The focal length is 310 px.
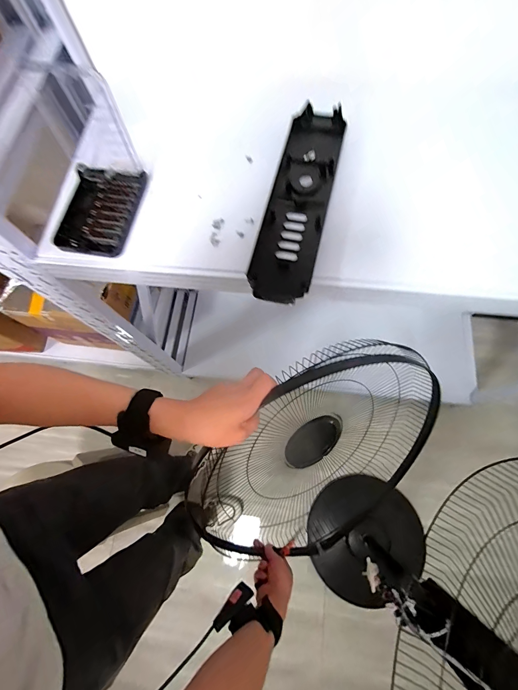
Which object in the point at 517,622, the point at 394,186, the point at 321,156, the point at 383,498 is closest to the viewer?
the point at 517,622

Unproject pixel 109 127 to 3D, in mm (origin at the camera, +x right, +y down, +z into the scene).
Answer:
(-214, -314, 443)

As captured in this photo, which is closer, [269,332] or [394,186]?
[394,186]

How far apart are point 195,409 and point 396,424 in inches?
19.76

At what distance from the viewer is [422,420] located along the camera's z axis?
664 mm

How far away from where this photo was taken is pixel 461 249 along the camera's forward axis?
2.735ft

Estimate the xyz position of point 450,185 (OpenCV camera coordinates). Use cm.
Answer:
(47.2, -39.3, 75.9)

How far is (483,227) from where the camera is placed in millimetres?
793

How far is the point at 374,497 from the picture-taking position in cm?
115.4

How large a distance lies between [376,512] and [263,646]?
82.5 centimetres

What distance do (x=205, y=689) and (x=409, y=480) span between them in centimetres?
100.1

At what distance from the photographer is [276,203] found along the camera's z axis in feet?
1.550

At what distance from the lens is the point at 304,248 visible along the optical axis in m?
0.461

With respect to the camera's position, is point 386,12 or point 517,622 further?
point 386,12

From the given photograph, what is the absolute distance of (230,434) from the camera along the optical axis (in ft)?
1.208

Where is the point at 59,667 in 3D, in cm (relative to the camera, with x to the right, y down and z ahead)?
(-27.0, 43.7, 41.7)

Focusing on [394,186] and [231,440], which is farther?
[394,186]

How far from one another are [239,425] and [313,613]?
106.3 cm

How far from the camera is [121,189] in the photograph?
0.488 meters

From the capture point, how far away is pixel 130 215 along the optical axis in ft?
1.580

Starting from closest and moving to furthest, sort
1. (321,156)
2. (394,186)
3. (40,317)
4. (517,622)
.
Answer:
(517,622) < (321,156) < (394,186) < (40,317)

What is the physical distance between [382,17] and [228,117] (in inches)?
11.59

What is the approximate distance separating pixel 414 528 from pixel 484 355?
30.74 inches
